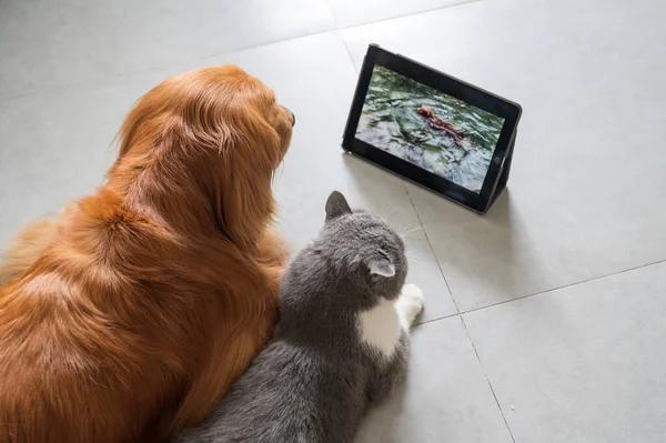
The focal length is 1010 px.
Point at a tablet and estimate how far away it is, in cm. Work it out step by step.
Position in the image: (431, 129)
Edge pixels: (357, 87), (506, 171)
Apparent size = sqrt((506 - 357)**2 + (171 - 87)**2) = 171 px
Real size ~ 25.2 cm
Distance from the camera = focal length * real size / apparent size = 1010 * 25.2 / 171 = 148.8 cm
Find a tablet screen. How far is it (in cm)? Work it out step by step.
Position in the image: (429, 128)
Edge pixels: (365, 96), (490, 160)
Apparent size = sqrt((490 - 365)**2 + (160 - 96)**2) = 140 px
Real size ~ 20.7 cm
Distance from the camera = focal length * real size / apparent size = 1010 * 20.7 / 140 = 149.3 cm
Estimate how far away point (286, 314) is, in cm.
130.9
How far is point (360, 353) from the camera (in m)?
1.297
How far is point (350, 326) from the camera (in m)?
1.286
